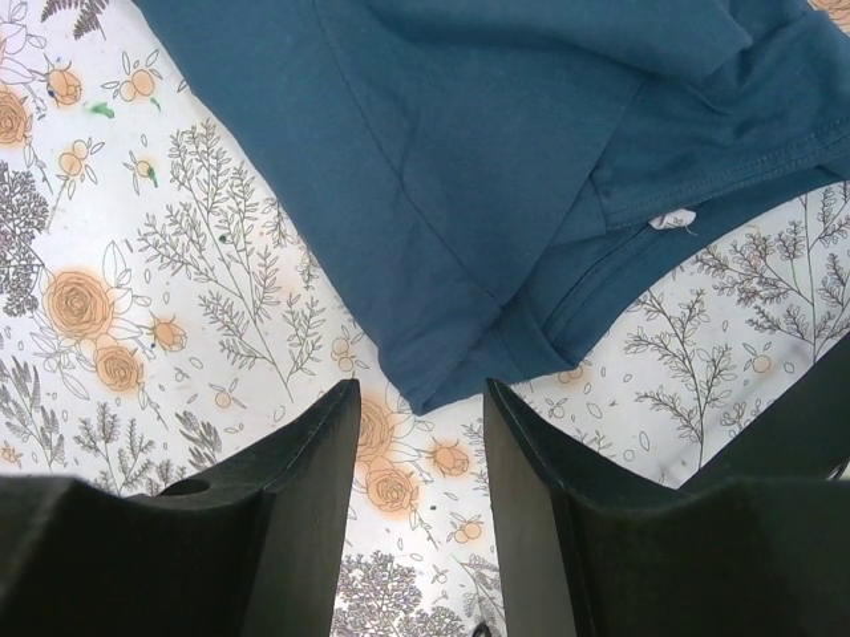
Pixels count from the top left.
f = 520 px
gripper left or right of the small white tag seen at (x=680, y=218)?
left
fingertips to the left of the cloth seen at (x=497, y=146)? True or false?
True.
